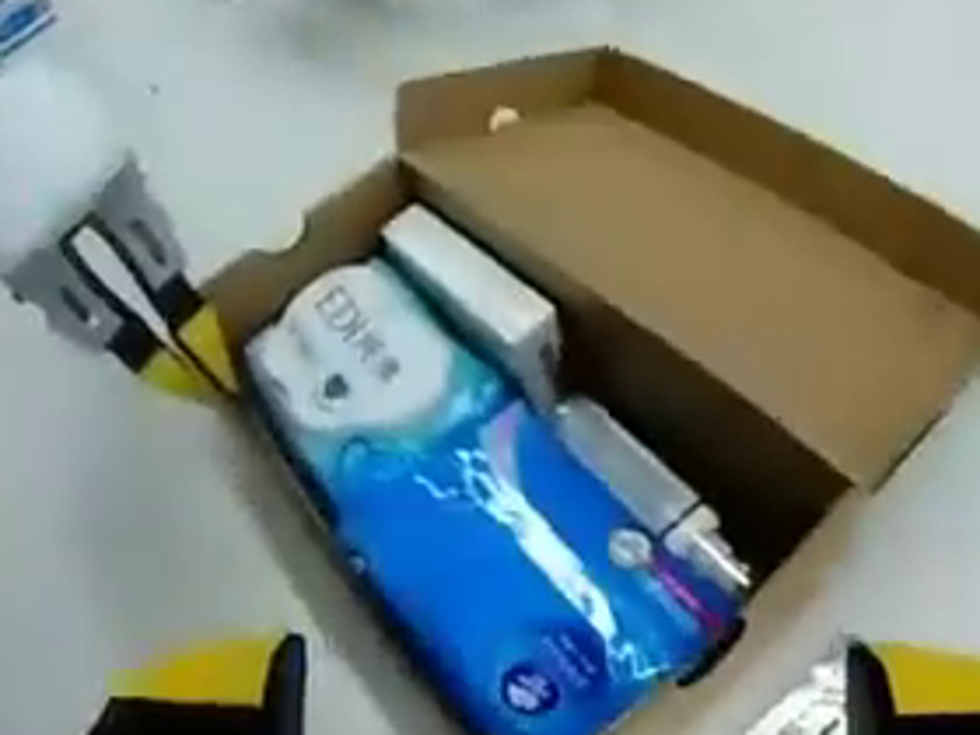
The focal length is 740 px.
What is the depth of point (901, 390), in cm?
26.5
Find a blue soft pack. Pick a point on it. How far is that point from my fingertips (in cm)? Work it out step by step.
Where the fingertips would meet: pixel (612, 621), depth ≈ 12.8 cm
Blue soft pack: pixel (547, 617), depth ≈ 24.0 cm
Forward = object depth - fingertip depth = 24.0 - 12.8 = 11.2 cm
Right of the fingertips ≈ -1.3 cm
Down from the fingertips ≈ 4.7 cm
Total distance = sqrt(forward^2 + right^2 + down^2) = sqrt(11.2^2 + (-1.3)^2 + 4.7^2) = 12.2 cm
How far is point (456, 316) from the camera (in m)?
0.35
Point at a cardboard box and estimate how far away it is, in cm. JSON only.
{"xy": [782, 313], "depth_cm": 29.9}
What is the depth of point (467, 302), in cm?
33.7
